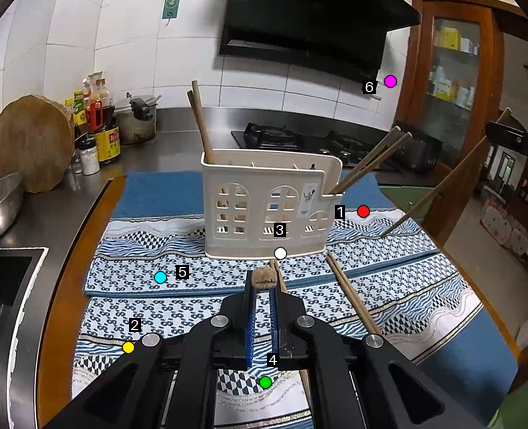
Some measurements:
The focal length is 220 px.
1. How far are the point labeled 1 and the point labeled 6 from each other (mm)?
1229
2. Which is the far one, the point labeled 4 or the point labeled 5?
point labeled 5
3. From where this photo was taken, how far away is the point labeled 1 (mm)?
483
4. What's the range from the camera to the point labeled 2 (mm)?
181
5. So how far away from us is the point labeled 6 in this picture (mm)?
1105
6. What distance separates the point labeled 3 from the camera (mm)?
329
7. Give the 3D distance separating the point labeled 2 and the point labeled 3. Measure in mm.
247
